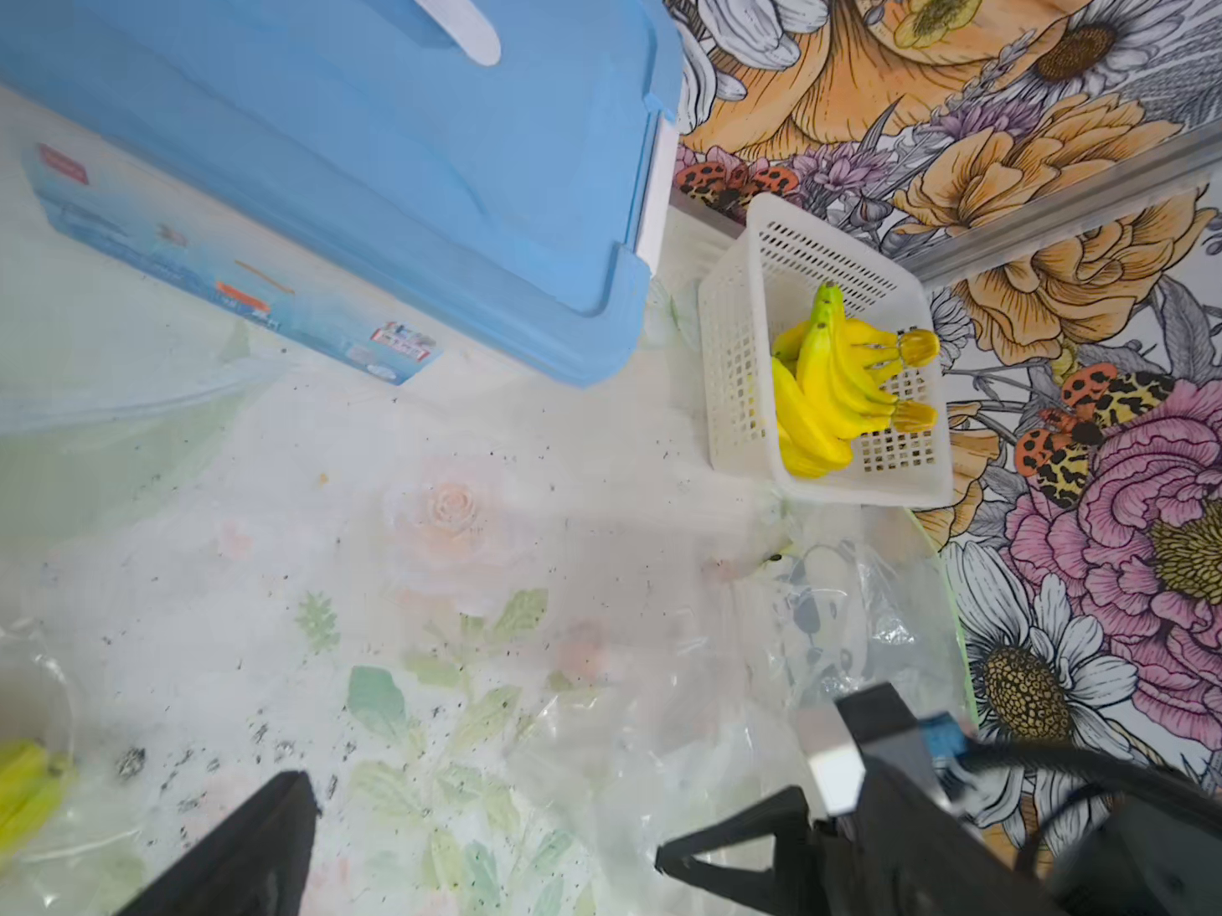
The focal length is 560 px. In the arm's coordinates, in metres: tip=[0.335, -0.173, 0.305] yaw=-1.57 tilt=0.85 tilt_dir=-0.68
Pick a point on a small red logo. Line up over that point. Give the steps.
Small red logo: pixel (54, 158)
Going straight down, the gripper lands at: (301, 644)
Gap right in the picture ≈ -0.113 m
Gap up in the picture ≈ 0.185 m
Picture right, in the arm's axes = (cos(yaw), sin(yaw)) = (cos(-1.57), sin(-1.57)) = (0.001, -1.000)
Picture up, in the arm's axes = (-sin(yaw), cos(yaw)) = (1.000, 0.001)
Move = gap right · picture right + gap up · picture up = -0.113 · (0.001, -1.000) + 0.185 · (1.000, 0.001) = (0.185, 0.113) m
Target = tip + move = (0.335, -0.173) + (0.185, 0.113) = (0.520, -0.060) m
Distance to move = √(0.185² + 0.113²) = 0.217 m
Lined up already (within 0.02 m)? 0.217 ≥ 0.02, so no
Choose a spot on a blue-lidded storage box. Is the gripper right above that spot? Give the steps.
Blue-lidded storage box: pixel (461, 155)
Going straight down, the gripper lands at: (301, 644)
Gap right in the picture ≈ 0.023 m
Gap up in the picture ≈ 0.204 m
Picture right, in the arm's axes = (cos(yaw), sin(yaw)) = (cos(-1.57), sin(-1.57)) = (0.001, -1.000)
Picture up, in the arm's axes = (-sin(yaw), cos(yaw)) = (1.000, 0.001)
Move = gap right · picture right + gap up · picture up = 0.023 · (0.001, -1.000) + 0.204 · (1.000, 0.001) = (0.204, -0.023) m
Target = tip + move = (0.335, -0.173) + (0.204, -0.023) = (0.539, -0.196) m
Distance to move = √(0.204² + (-0.023)²) = 0.205 m
Lined up (within 0.02 m)? 0.205 ≥ 0.02, so no
